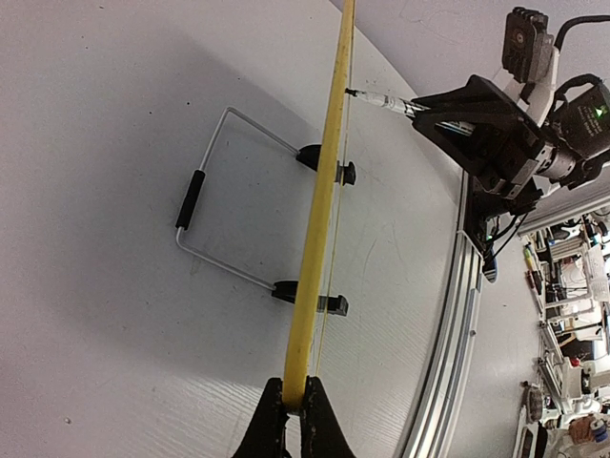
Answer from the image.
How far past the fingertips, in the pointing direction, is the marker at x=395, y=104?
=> ~6.3in
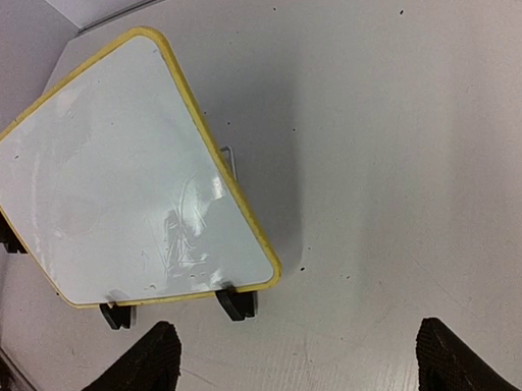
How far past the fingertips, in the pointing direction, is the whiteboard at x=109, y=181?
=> ~6.0in
